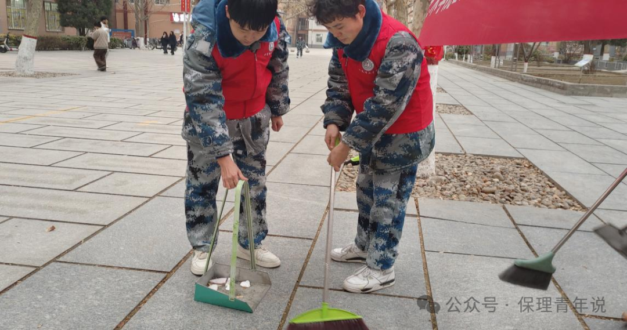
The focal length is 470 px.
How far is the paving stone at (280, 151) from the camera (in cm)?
492.6
